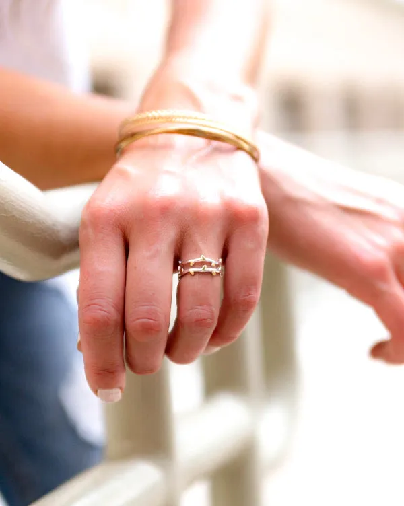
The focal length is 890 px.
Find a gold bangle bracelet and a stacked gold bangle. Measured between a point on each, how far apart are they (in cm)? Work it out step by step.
Gold bangle bracelet: pixel (194, 133), depth ≈ 42.3 cm
Stacked gold bangle: pixel (182, 127), depth ≈ 42.1 cm
Gap in the image plane ≈ 0.6 cm
Depth gap = 42.3 − 42.1 = 0.2 cm
Total distance = √(gap in the image plane² + depth gap²) = √(0.6² + 0.2²) = 0.6 cm
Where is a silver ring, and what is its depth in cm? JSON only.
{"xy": [200, 266], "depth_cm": 37.3}
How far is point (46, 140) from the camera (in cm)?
47.5
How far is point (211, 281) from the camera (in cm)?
37.3
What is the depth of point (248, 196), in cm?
39.6
